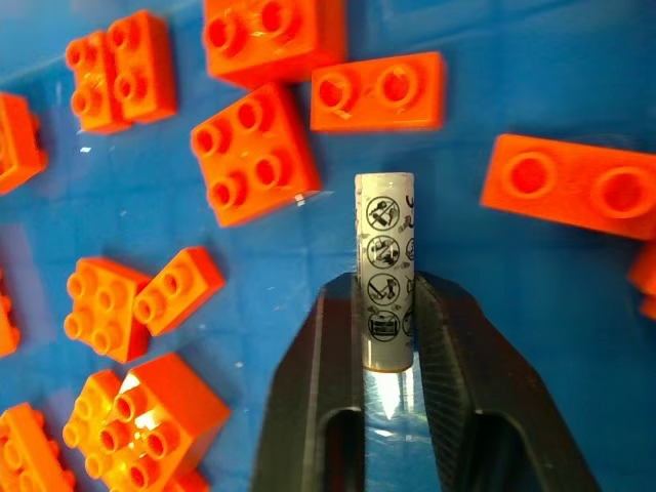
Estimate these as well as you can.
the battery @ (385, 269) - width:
13mm
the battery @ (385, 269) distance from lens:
94mm
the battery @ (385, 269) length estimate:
47mm
